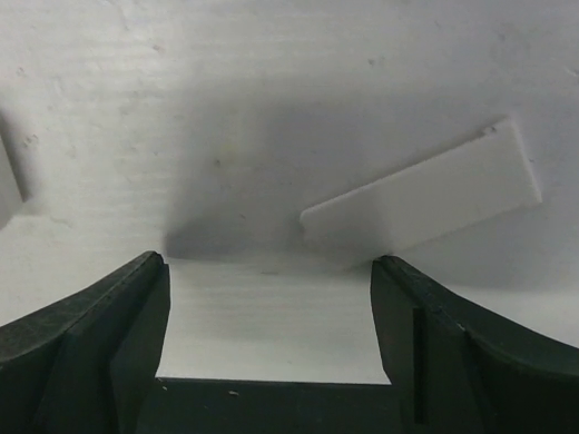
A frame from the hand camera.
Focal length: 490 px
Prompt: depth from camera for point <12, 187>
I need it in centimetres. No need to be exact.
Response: Its depth is about 14 cm.

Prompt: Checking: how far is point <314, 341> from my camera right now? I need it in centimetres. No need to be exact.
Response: It's 17 cm away.

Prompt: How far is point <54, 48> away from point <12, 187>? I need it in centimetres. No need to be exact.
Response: That's roughly 4 cm.

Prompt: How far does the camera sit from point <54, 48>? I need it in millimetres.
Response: 119 mm or so.

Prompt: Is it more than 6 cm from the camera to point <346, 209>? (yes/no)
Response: Yes.

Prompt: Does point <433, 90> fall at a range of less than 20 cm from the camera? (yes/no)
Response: Yes.

